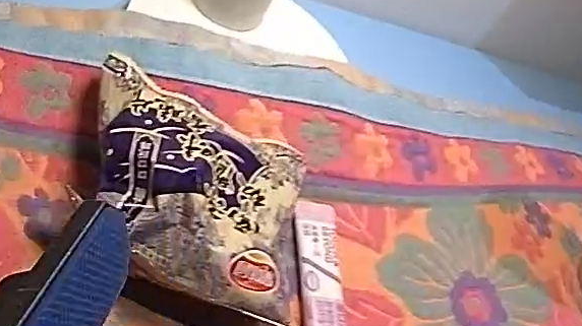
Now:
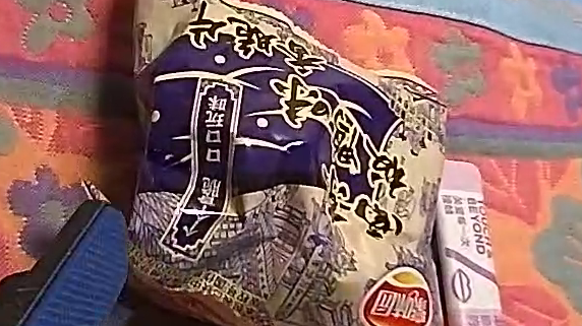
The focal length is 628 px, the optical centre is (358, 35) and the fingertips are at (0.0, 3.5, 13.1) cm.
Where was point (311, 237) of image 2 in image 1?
[196, 222]
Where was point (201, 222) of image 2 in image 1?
[133, 211]
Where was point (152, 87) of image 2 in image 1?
[107, 137]
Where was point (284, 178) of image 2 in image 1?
[182, 189]
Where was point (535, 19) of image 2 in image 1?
[390, 107]
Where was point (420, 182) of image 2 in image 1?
[276, 205]
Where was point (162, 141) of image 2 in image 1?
[112, 166]
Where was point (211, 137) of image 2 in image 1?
[140, 164]
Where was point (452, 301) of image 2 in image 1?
[305, 290]
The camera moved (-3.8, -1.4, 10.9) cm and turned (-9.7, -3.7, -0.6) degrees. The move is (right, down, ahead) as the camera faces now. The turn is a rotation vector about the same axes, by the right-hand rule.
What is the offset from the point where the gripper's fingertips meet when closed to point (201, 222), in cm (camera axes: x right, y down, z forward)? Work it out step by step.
Match in image 1: (133, 211)
Lens distortion: too large to triangulate
Depth by eye ≈ 13.5 cm
Right of the camera ≈ -3.6 cm
Down from the camera ≈ 4.2 cm
Offset = (right, down, depth) − fingertips = (-3.6, 4.2, 13.5) − (0.0, 3.5, 13.1) = (-3.6, 0.7, 0.4) cm
Would closing now pinch that exact spot? maybe
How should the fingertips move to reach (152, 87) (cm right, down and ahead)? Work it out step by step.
Match in image 1: (107, 137)
Lens distortion: too large to triangulate
Depth by eye ≈ 15.1 cm
Right of the camera ≈ -5.2 cm
Down from the camera ≈ 1.3 cm
Offset = (right, down, depth) − fingertips = (-5.2, 1.3, 15.1) − (0.0, 3.5, 13.1) = (-5.2, -2.2, 2.0) cm
Would closing now pinch that exact spot? no
